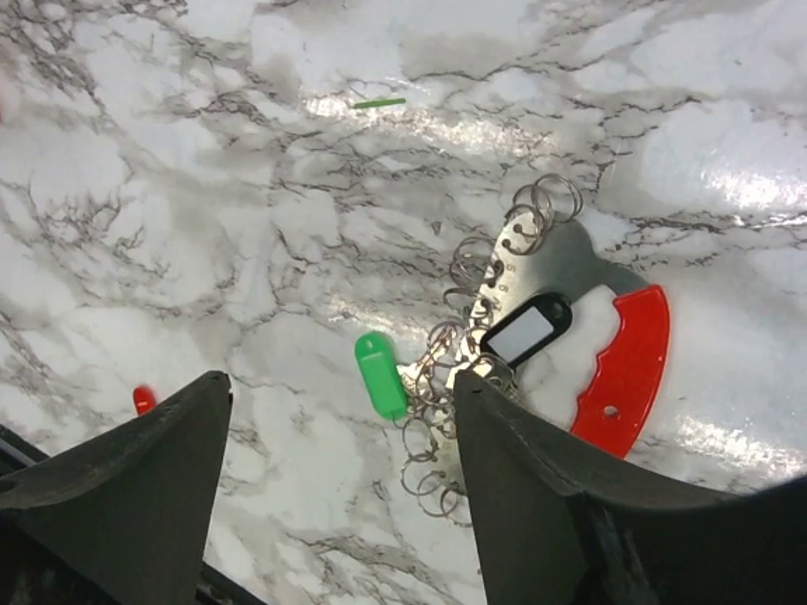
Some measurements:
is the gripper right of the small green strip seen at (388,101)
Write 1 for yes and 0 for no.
0

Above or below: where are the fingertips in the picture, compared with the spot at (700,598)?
above

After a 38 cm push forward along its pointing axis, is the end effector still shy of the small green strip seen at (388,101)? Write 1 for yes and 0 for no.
0

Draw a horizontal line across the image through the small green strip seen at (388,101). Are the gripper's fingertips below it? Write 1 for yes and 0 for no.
1

